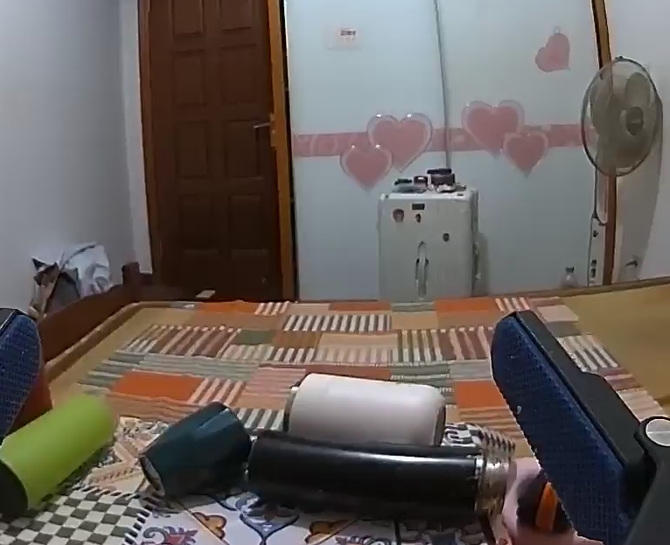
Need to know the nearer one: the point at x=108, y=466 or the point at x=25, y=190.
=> point at x=108, y=466
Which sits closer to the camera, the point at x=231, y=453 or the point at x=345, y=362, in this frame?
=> point at x=231, y=453
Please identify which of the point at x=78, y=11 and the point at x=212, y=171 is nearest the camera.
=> point at x=78, y=11
